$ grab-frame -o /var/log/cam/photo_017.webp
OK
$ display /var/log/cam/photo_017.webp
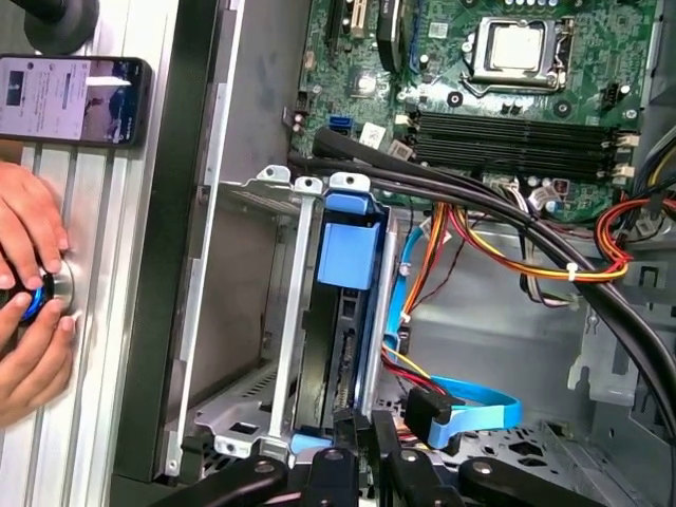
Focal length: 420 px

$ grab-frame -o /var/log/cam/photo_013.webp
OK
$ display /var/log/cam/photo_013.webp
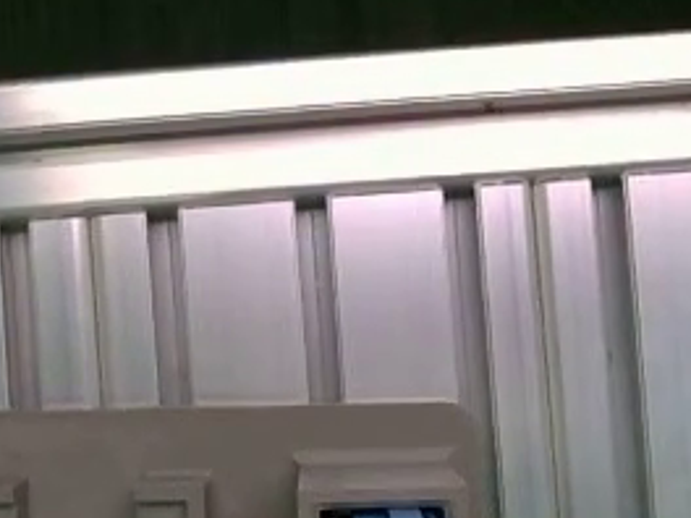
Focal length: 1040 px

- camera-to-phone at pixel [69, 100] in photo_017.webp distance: 38 centimetres
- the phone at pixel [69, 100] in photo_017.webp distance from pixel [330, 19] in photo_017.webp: 25 centimetres
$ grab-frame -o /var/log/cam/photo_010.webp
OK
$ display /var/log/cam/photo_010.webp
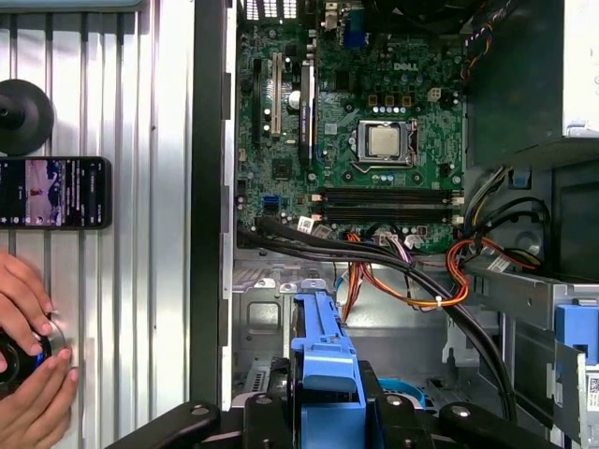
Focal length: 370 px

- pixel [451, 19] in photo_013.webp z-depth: 105 centimetres
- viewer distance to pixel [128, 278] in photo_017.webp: 38 centimetres
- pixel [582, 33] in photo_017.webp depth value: 29 centimetres
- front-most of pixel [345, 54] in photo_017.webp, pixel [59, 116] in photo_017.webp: pixel [345, 54] in photo_017.webp
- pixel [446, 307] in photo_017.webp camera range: 32 centimetres
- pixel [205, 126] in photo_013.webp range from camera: 28 centimetres
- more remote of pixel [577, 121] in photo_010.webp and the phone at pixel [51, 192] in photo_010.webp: the phone at pixel [51, 192] in photo_010.webp
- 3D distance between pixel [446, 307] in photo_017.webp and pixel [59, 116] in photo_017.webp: 38 centimetres
